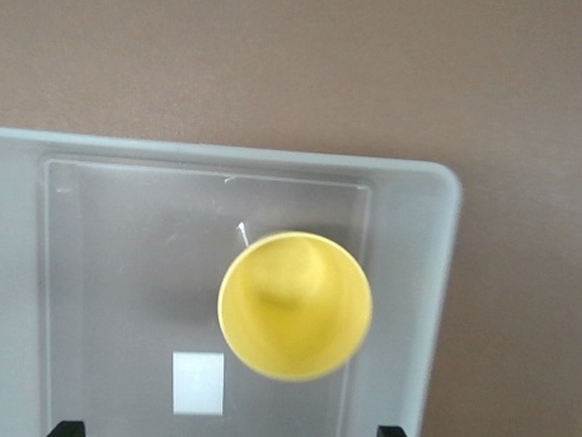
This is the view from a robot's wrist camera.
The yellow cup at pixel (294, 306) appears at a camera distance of 32 cm.
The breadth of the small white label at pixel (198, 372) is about 3 cm.
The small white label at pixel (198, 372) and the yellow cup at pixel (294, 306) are 8 cm apart.
